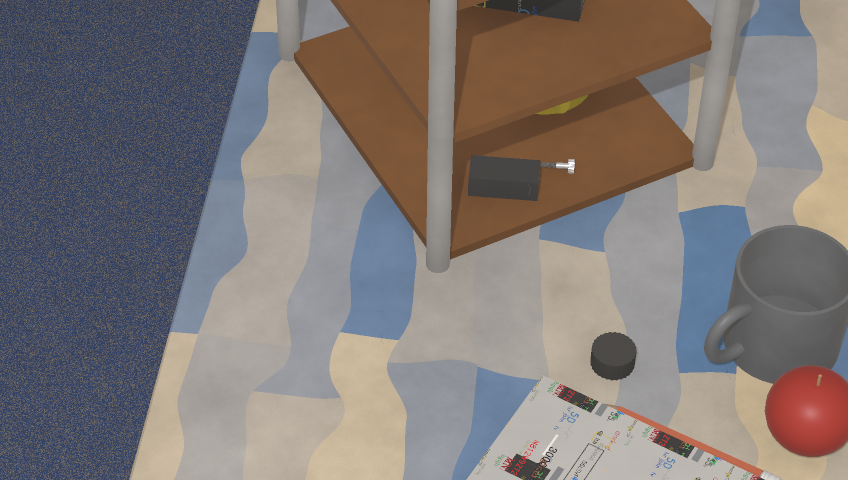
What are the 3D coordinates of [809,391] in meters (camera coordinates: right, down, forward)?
(0.278, 0.109, 1.443)

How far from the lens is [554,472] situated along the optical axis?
56.21 inches

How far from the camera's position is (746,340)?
1511mm

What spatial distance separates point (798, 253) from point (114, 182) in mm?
1304

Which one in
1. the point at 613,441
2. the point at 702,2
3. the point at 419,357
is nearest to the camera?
the point at 613,441

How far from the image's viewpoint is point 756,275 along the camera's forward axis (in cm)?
155.7

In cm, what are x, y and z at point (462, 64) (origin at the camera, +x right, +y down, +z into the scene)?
(3.0, -13.7, 156.0)

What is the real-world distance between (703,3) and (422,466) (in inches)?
22.88

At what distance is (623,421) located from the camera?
1.459m

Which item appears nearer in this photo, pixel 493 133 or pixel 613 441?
pixel 613 441

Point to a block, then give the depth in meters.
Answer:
(504, 178), 1.630 meters

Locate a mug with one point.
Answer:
(790, 284)

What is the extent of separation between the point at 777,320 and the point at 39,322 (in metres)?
1.244

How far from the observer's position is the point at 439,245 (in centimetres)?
157.6

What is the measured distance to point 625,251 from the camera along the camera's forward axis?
1.617m

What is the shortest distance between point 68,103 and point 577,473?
1487 millimetres

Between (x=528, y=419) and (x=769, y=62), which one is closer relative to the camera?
(x=528, y=419)

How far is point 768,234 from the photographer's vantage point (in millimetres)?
1525

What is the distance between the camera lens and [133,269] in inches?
99.90
